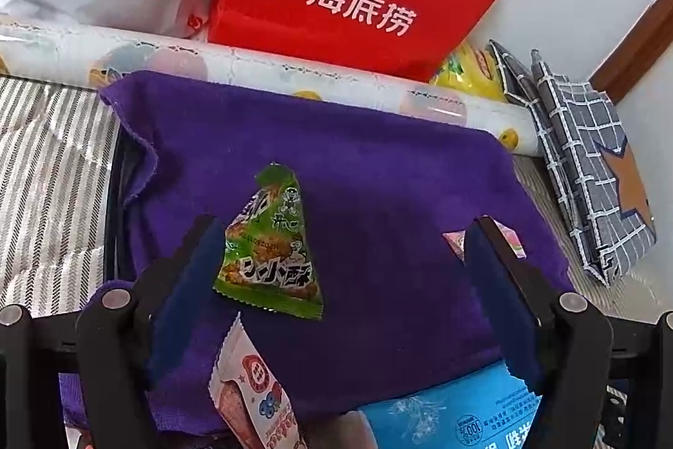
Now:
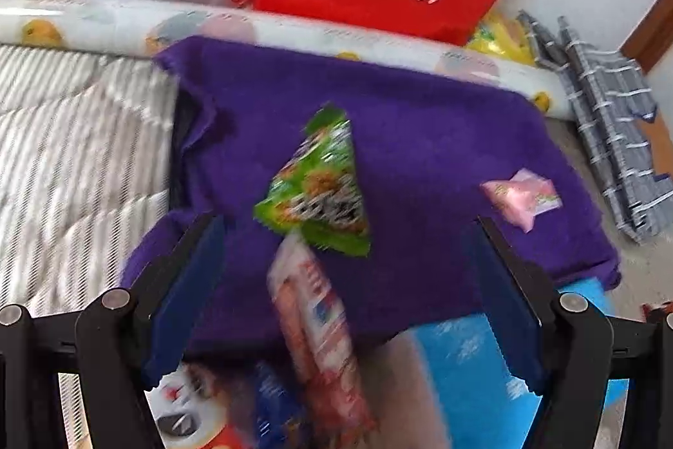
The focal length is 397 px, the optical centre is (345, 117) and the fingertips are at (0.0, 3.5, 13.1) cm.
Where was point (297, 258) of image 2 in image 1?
[242, 353]
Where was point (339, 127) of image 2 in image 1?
[290, 191]
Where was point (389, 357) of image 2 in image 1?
[341, 433]
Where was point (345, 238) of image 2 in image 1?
[296, 301]
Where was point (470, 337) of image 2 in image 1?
[425, 418]
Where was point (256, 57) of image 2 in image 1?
[206, 96]
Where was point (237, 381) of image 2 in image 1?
out of view
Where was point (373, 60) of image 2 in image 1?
[333, 100]
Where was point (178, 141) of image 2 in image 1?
[120, 192]
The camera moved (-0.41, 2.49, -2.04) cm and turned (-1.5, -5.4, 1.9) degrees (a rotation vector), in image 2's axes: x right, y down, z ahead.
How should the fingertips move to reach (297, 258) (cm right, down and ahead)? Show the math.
In image 1: (242, 353)
Lens distortion: too large to triangulate
Estimated depth ≈ 13.2 cm
Right of the camera ≈ -1.7 cm
Down from the camera ≈ 4.9 cm
From the fingertips = (right, down, depth) − fingertips = (-1.7, 4.9, 13.2) − (0.0, 3.5, 13.1) = (-1.7, 1.4, 0.1) cm
Between the fingers? maybe
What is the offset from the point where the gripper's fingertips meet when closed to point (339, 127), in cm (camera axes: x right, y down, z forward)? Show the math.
In image 1: (290, 191)
Lens distortion: small
Corrected for the turn = (290, 191) rotated by (1.5, 5.4, -1.9) degrees = (330, 181)
Shift in y = 181 − 127 = 54 px
Pixels from centre = 181 − 117 = 64 px
Depth = (focal length × move down − pixels from centre × move ahead) ÷ shift = (397 × 2.49 − 64 × (-2.04)) ÷ 54 = (988.53 − (-130.56)) ÷ 54 = 1119.09 ÷ 54 = 20.7 cm
Right of the camera = (x − centre x) × depth ÷ focal length = (339 − 345) × 20.7 ÷ 397 = -0.3 cm
Down from the camera = (y − centre y) × depth ÷ focal length = (127 − 117) × 20.7 ÷ 397 = 0.5 cm
From the fingertips = (right, down, depth) − fingertips = (-0.3, 0.5, 20.7) − (0.0, 3.5, 13.1) = (-0.3, -3.0, 7.6) cm
Between the fingers? no
